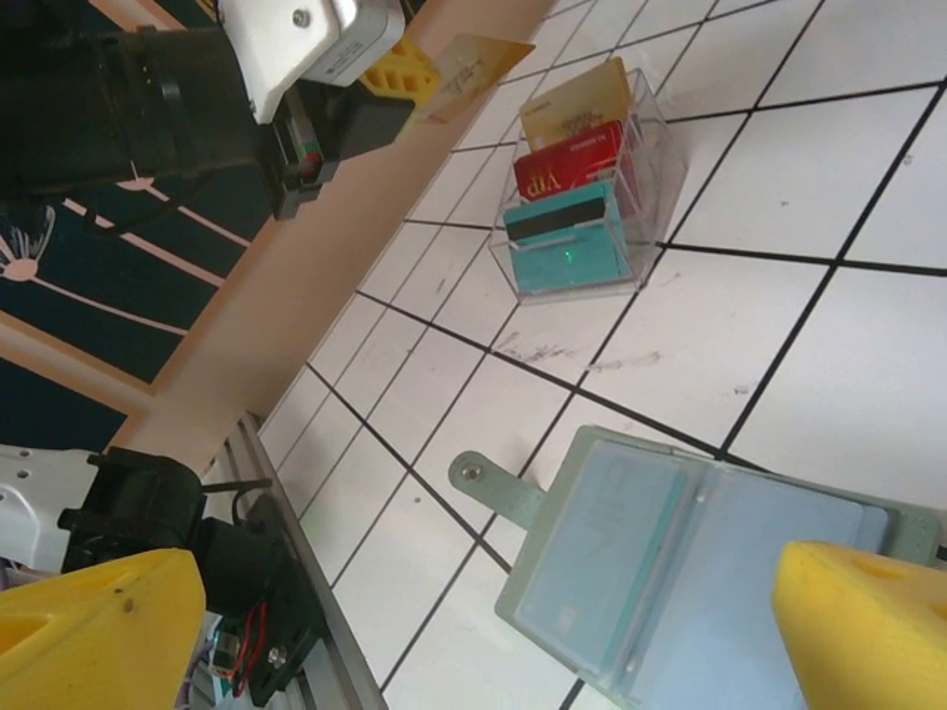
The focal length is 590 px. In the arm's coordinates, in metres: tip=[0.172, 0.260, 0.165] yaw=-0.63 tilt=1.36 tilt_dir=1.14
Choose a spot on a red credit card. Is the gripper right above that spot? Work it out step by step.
Red credit card: at (573, 161)
Where the gripper would land: below the image
Error right in the image ≈ -0.004 m
Error up in the image ≈ 0.305 m
Image right, in the arm's axes = (cos(yaw), sin(yaw)) = (cos(-0.63), sin(-0.63)) = (0.808, -0.589)
Image up, in the arm's axes = (-sin(yaw), cos(yaw)) = (0.589, 0.808)
Move = error right × image right + error up × image up = -0.004 × (0.808, -0.589) + 0.305 × (0.589, 0.808) = (0.176, 0.249) m
New position = tip + move = (0.172, 0.260) + (0.176, 0.249) = (0.348, 0.509) m
Length of the move = √(0.176² + 0.249²) = 0.305 m
Lined up (within 0.02 m)? 0.305 ≥ 0.02, so no
